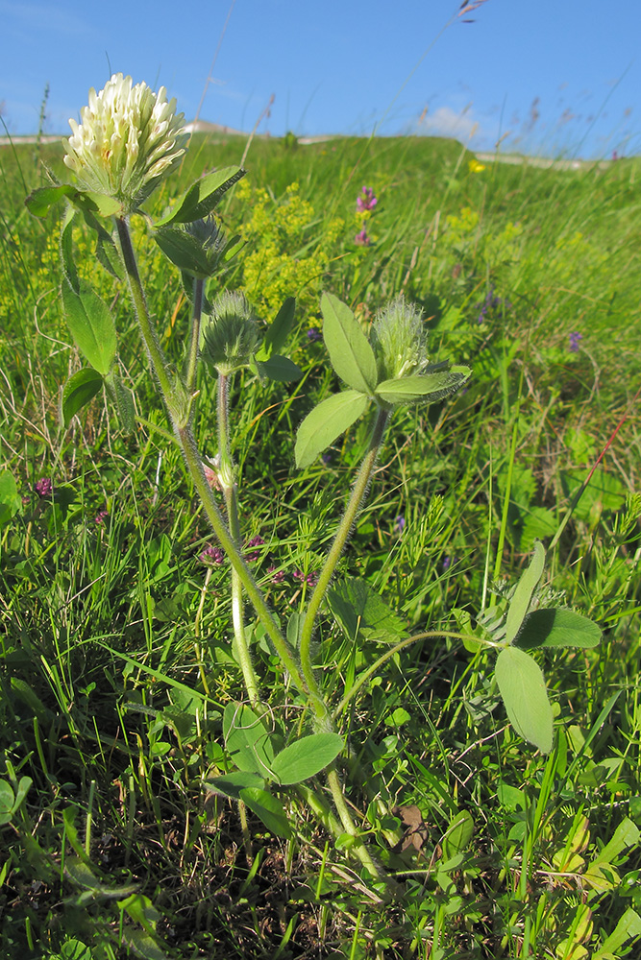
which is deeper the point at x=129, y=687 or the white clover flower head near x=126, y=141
The point at x=129, y=687 lies farther out.
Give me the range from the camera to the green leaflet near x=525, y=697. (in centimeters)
The green leaflet near x=525, y=697 sits about 20.6 centimeters away.
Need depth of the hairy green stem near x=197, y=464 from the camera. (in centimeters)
21.6 centimeters or so.
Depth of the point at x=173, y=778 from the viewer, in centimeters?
24.6 centimeters.
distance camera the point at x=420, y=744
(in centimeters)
Approximately 26.4 centimeters.
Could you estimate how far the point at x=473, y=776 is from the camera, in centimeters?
Close to 26.0 centimeters.
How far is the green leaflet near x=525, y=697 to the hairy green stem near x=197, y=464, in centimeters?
roughly 11.3 centimeters
